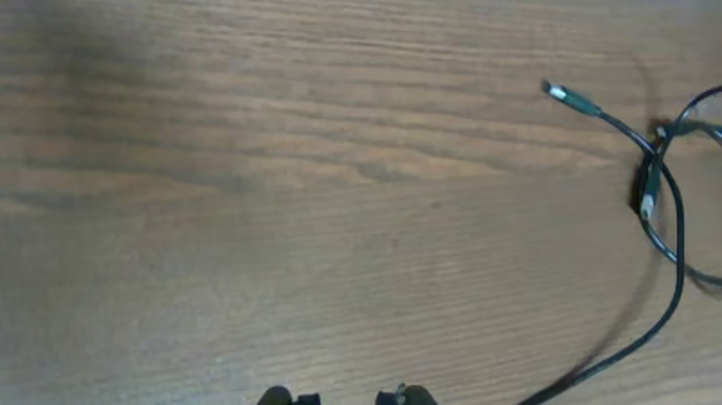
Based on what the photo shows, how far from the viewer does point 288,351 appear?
0.296 meters

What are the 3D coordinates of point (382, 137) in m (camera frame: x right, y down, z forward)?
(0.013, -0.039, 0.353)

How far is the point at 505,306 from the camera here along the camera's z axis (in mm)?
356

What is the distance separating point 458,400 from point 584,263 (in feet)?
0.436

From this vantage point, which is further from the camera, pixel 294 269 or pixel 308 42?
pixel 308 42

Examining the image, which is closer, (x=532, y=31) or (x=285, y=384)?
(x=285, y=384)

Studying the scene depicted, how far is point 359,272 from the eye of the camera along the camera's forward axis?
0.323 meters

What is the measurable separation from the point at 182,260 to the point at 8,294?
0.077 m

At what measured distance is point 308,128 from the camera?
33.5 cm

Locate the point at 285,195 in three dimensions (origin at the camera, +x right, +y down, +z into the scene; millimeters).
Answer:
(-41, -4, 318)

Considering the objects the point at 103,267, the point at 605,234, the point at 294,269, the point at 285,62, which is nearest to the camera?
the point at 103,267

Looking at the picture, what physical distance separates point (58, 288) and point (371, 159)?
0.587 feet

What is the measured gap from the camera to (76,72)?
29.1 centimetres

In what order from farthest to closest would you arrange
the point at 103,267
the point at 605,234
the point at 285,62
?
the point at 605,234
the point at 285,62
the point at 103,267

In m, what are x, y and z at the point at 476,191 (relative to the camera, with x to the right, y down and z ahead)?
(0.072, -0.007, 0.370)

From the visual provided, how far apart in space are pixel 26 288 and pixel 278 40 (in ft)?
0.618

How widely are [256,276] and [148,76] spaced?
0.392 feet

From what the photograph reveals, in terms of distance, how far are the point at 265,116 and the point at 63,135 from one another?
103 mm

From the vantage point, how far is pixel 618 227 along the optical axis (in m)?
0.411

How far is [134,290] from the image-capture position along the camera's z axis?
275 mm

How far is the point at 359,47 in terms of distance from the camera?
0.365 metres

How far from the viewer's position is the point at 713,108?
1.607ft

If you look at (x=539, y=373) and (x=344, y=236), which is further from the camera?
(x=539, y=373)
